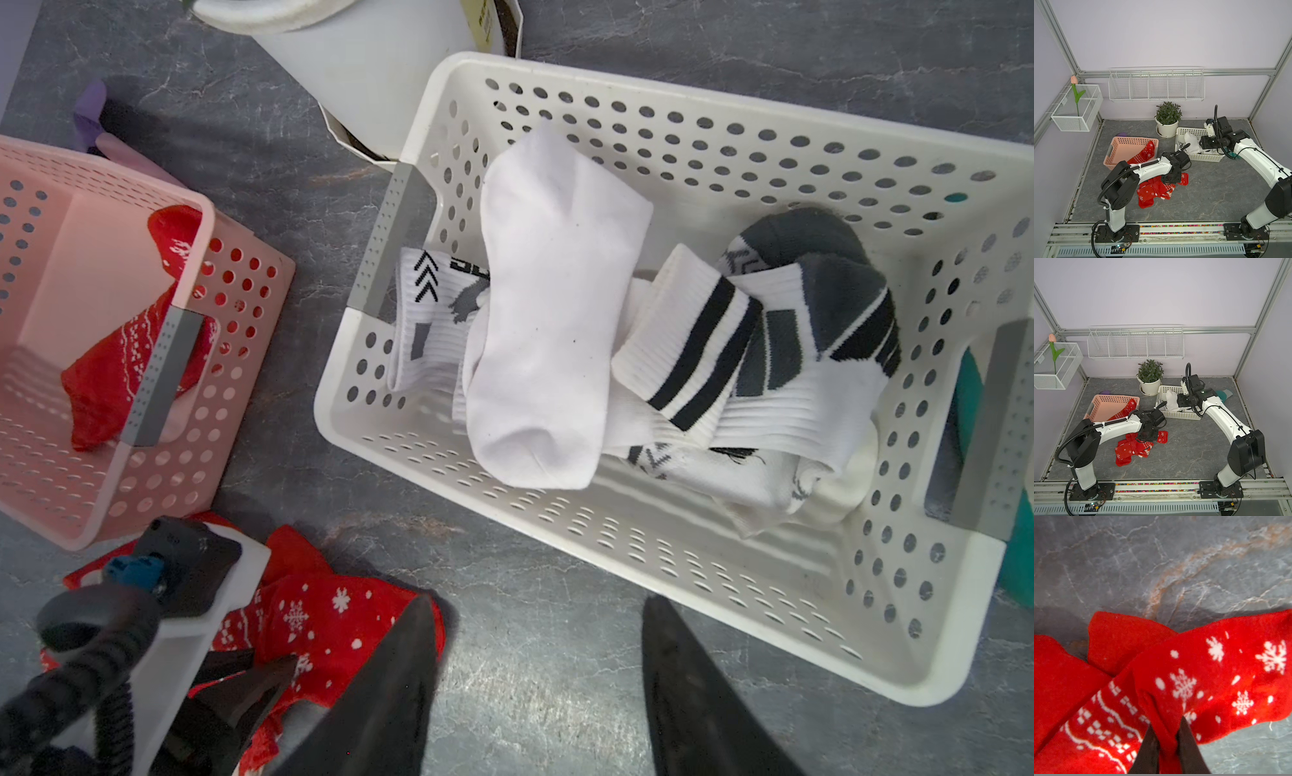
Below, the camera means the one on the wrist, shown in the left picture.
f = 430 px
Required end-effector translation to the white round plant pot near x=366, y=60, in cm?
left 9.0, then up 12.5, then forward 21.0
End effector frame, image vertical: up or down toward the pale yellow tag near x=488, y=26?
up
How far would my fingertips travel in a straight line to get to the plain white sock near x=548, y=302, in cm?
15.2
